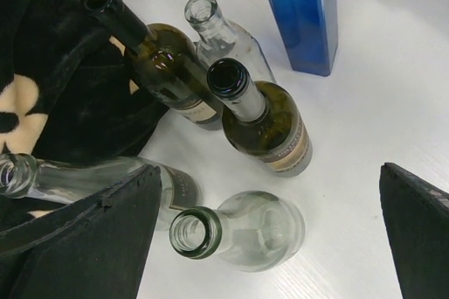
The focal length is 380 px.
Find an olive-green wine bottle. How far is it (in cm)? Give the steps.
Position in the image: (265, 132)
Endpoints: (237, 149), (277, 86)
Span in pixels = √((277 − 237)² + (149 − 86)²) = 75 px
True span ≈ 7.0 cm
Depth = focal length × true span / span in pixels = 380 × 7.0 / 75 = 35.5 cm
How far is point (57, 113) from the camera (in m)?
0.411
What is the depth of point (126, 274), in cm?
11.2
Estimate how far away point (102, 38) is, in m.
0.474
